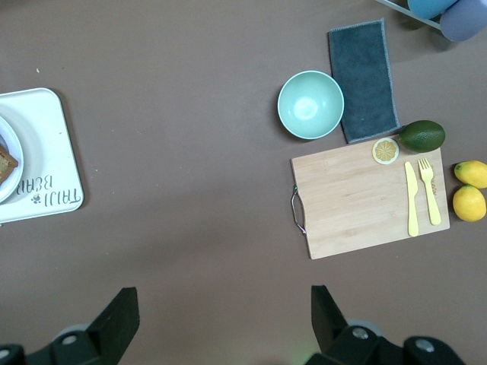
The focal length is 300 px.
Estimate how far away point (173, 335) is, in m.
0.692
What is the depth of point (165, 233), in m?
0.659
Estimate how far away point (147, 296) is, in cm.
67.7
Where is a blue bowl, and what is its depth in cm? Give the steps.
Position in the image: (310, 102)
Edges: (310, 71), (310, 138)
Size in the image = 138 − 71 = 67 px
Physical size ≈ 13.4 cm
Distance from the camera = focal length × physical size / size in the image = 300 × 13.4 / 67 = 60.0 cm
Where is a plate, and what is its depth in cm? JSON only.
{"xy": [9, 140], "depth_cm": 61.1}
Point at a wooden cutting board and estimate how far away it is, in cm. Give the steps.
Position in the image: (354, 197)
Edges: (304, 208), (443, 177)
Size in the image = √((443 − 304)² + (208 − 177)²) = 142 px
Physical size ≈ 32.0 cm
Distance from the camera = focal length × physical size / size in the image = 300 × 32.0 / 142 = 67.6 cm
